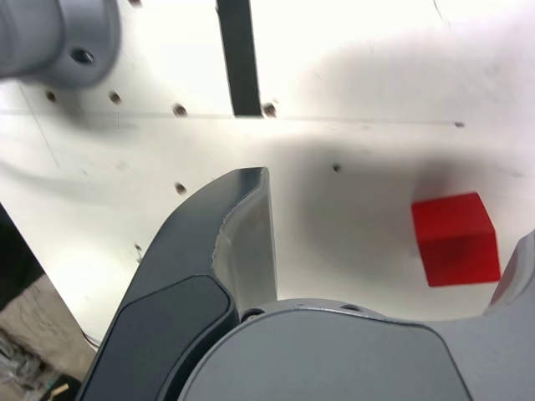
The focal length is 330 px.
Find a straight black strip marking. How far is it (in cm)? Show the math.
Location: (238, 59)
Edges: (225, 61), (255, 56)
Size in the image = √((255 − 225)² + (61 − 56)²) = 30 px
Actual size ≈ 1.9 cm
Depth = focal length × actual size / size in the image = 330 × 1.9 / 30 = 20.9 cm
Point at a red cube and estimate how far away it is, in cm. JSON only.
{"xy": [456, 238], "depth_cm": 18.0}
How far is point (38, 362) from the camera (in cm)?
267.8
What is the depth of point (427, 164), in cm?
20.1
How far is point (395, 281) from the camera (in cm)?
26.2
